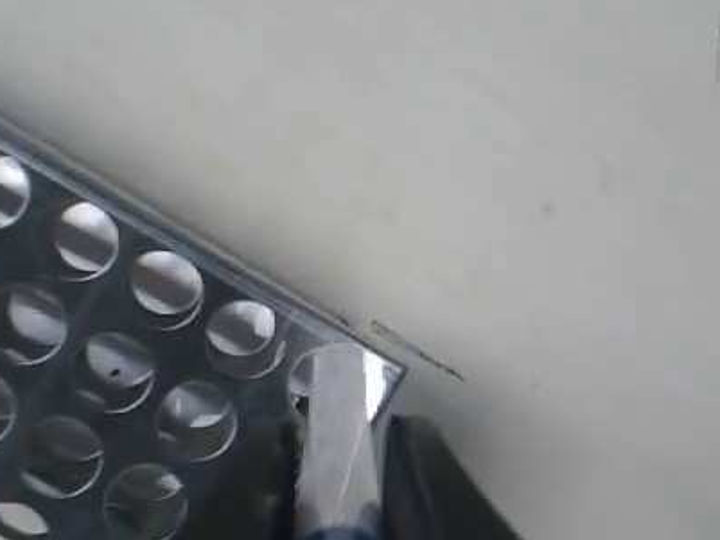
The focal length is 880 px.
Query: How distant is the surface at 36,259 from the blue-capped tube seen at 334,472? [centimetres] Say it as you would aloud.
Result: fourteen centimetres
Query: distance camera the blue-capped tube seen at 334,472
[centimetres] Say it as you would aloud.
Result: thirteen centimetres
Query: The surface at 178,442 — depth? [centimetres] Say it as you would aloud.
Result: twenty-four centimetres
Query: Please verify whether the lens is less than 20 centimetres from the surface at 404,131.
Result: nope
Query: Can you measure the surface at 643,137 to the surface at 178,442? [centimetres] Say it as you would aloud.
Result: twenty-two centimetres
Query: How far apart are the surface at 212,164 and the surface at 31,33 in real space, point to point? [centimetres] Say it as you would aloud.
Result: eight centimetres
